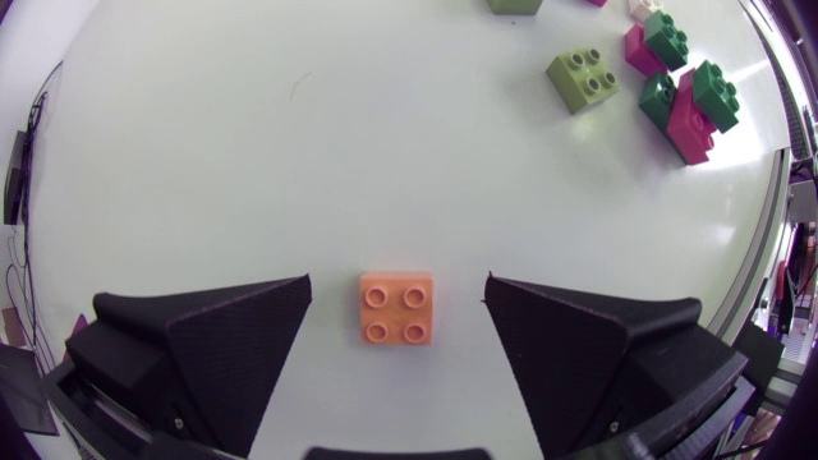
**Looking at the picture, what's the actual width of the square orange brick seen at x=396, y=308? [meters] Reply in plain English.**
To grasp the square orange brick seen at x=396, y=308, the gripper must open about 0.031 m.

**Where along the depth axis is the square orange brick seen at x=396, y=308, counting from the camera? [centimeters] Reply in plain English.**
Measured from the camera, the square orange brick seen at x=396, y=308 is 11.8 cm away.

